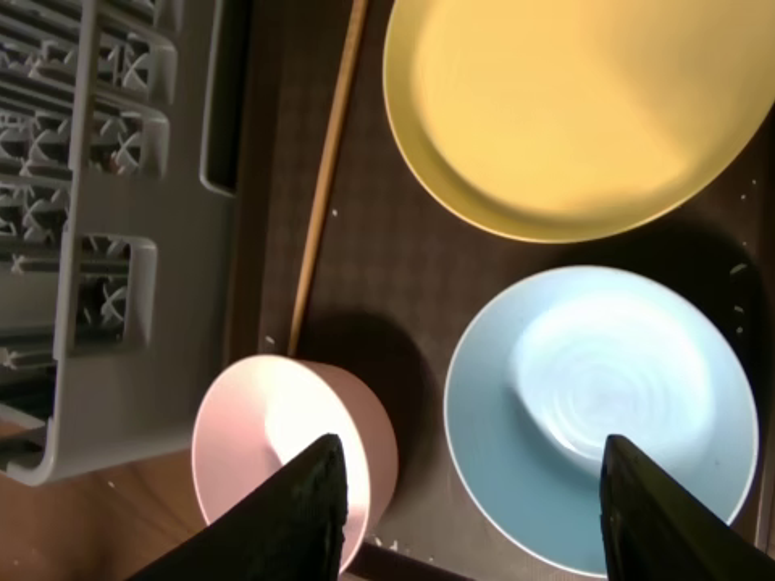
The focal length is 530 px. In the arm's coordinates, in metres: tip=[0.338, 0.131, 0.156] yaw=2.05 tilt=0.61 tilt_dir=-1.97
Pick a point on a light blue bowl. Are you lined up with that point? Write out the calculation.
Light blue bowl: at (603, 410)
Going straight down, the gripper lands at: (608, 373)
Gap right in the image ~ -0.003 m
Gap up in the image ~ -0.018 m
Image right, in the arm's axes = (cos(yaw), sin(yaw)) = (cos(2.05), sin(2.05)) = (-0.461, 0.887)
Image up, in the arm's axes = (-sin(yaw), cos(yaw)) = (-0.887, -0.461)
Move = gap right * image right + gap up * image up = -0.003 * (-0.461, 0.887) + (-0.018) * (-0.887, -0.461) = (0.017, 0.006) m
New position = tip + move = (0.338, 0.131) + (0.017, 0.006) = (0.355, 0.137) m
Length of the move = sqrt(0.017**2 + 0.006**2) = 0.018 m
Lined up (within 0.02 m)? 0.018 < 0.02, so yes
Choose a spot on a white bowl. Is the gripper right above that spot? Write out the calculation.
White bowl: at (286, 436)
Going straight down, the gripper lands at: (608, 373)
Gap right in the image ~ -0.190 m
Gap up in the image ~ -0.050 m
Image right, in the arm's axes = (cos(yaw), sin(yaw)) = (cos(2.05), sin(2.05)) = (-0.461, 0.887)
Image up, in the arm's axes = (-sin(yaw), cos(yaw)) = (-0.887, -0.461)
Move = gap right * image right + gap up * image up = -0.190 * (-0.461, 0.887) + (-0.050) * (-0.887, -0.461) = (0.132, -0.145) m
New position = tip + move = (0.338, 0.131) + (0.132, -0.145) = (0.470, -0.014) m
Length of the move = sqrt(0.132**2 + (-0.145)**2) = 0.196 m
Lined up (within 0.02 m)? 0.196 >= 0.02, so no
